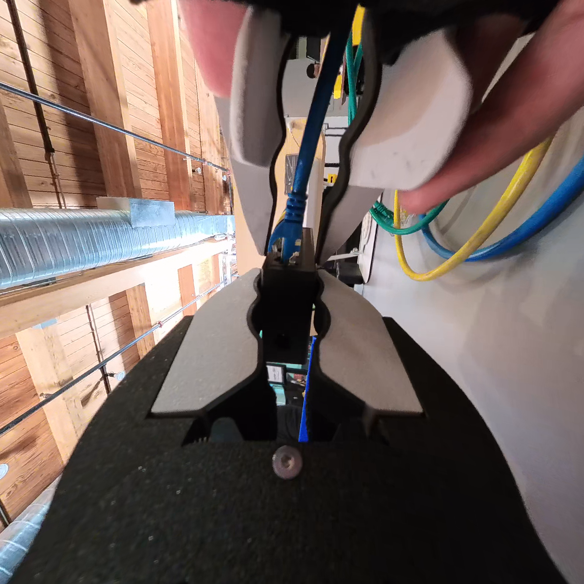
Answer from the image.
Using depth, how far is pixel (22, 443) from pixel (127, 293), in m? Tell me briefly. Taking depth into account, pixel (22, 443) and pixel (127, 293) are 1.794 m apart.
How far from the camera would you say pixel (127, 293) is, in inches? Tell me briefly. The camera is separated from pixel (127, 293) by 133.3 in.
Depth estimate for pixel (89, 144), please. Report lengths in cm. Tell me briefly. Seen from the camera, pixel (89, 144) lies at a depth of 273.5 cm.
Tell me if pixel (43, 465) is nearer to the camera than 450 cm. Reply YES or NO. YES.
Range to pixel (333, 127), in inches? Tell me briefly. Pixel (333, 127) appears at a camera distance of 180.8 in.
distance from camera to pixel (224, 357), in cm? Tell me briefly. From the viewpoint of this photo, pixel (224, 357) is 7.6 cm away.
